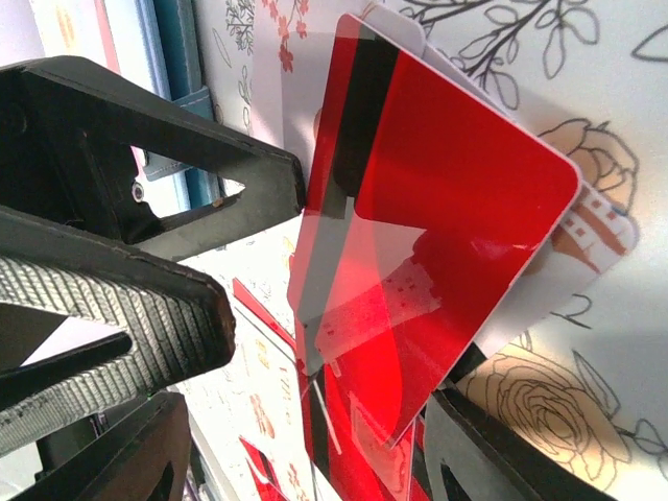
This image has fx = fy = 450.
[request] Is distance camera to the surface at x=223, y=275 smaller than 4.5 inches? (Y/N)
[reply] N
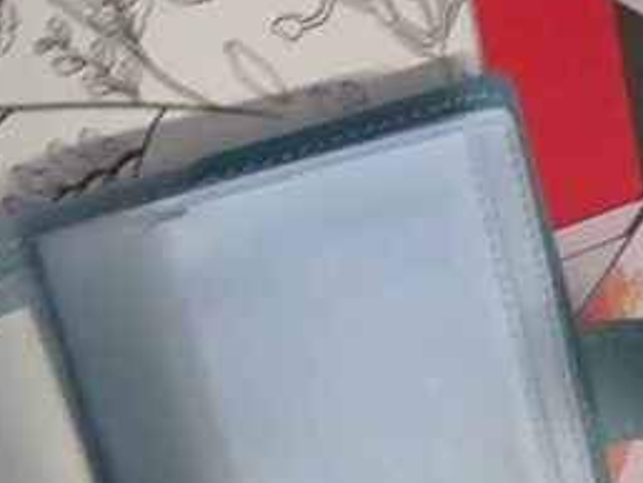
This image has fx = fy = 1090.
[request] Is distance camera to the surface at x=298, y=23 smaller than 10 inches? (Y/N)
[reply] Y
